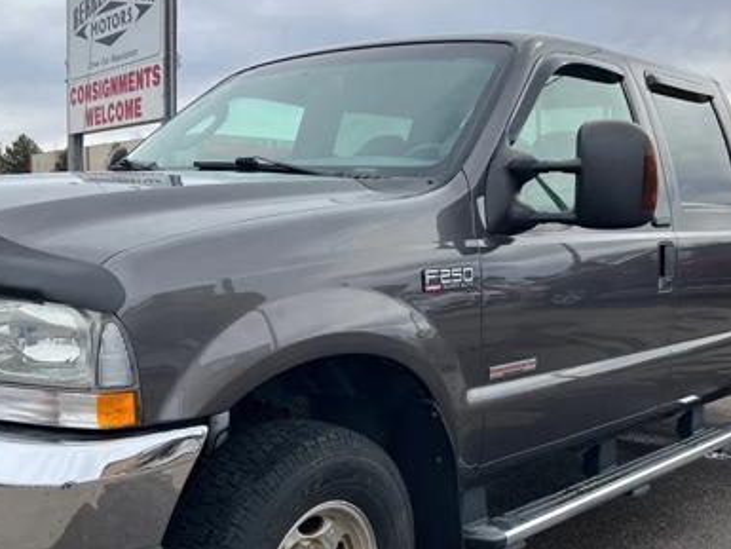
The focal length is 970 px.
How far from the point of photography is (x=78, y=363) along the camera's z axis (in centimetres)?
193

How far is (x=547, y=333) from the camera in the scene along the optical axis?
123 inches

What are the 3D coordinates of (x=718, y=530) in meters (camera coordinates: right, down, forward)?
(1.59, 1.16, 4.43)

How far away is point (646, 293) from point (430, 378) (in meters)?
1.35

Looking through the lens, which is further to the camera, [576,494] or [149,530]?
[576,494]

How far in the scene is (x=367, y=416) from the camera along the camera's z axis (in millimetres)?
2827

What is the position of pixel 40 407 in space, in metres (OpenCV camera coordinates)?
(-0.66, 0.27, 1.93)

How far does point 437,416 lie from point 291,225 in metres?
0.73

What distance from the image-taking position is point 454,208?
2819 mm

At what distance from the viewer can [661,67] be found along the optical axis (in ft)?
14.3

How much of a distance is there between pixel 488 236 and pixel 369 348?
66 cm

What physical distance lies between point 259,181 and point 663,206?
192 cm

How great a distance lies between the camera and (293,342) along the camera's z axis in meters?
2.24

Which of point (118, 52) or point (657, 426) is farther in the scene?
point (118, 52)

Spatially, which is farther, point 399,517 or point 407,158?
point 407,158

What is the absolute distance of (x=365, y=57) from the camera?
144 inches

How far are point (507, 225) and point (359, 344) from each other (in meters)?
0.73

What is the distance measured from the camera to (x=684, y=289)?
397 centimetres

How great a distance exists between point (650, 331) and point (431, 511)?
1.34m

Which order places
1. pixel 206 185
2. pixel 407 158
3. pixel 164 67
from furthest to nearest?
pixel 164 67
pixel 407 158
pixel 206 185

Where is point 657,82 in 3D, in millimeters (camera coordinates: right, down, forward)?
(1227, -803, 4252)

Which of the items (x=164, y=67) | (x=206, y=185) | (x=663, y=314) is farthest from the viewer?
(x=164, y=67)

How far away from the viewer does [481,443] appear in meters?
2.94
